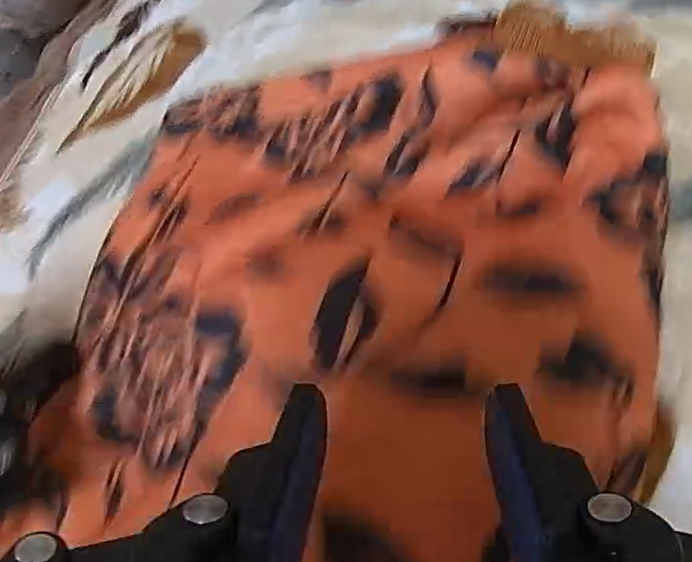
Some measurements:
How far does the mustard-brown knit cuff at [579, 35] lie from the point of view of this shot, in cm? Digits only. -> 19.4
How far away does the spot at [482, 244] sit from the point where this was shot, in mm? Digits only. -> 174
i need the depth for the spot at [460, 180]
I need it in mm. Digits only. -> 201
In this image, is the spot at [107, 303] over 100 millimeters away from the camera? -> Yes
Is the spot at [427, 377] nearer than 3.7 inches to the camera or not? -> No
